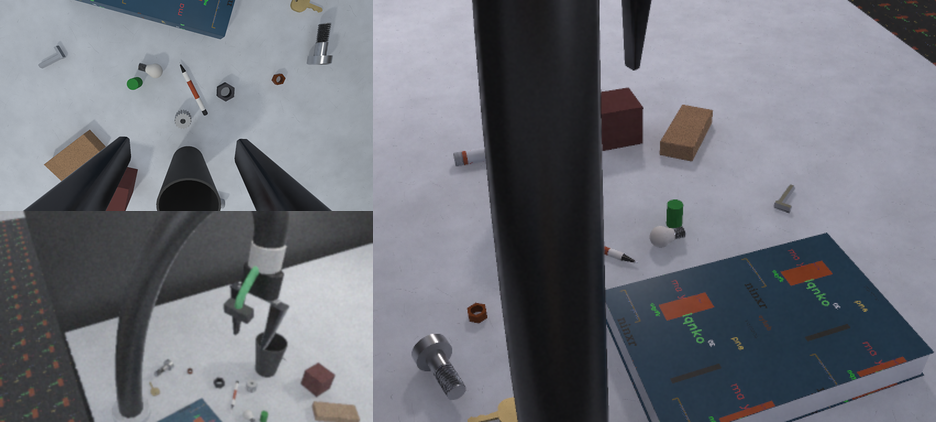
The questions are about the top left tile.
How far is the nut at (230, 94) located from the bulb at (151, 69) (centimetres)? Just the number. -> 12.8
dist the spot at pixel (256, 109) to the bolt at (321, 46) (centimetres)? Just the number. -> 12.6
I want to know how far the cap at (134, 83) is from the gear at (183, 122). Report lengths in centimetres. Just the number. -> 9.7
How far is the cup at (188, 190) from the pen at (193, 90) (centimetres)? Just the number. -> 16.3
Let me know whether the cup at (188, 190) is farther from the camera than 20cm. (Y/N) -> Y.
Depth to the pen at (193, 90), please. Report lengths in centimetres. Just the number. -> 27.6
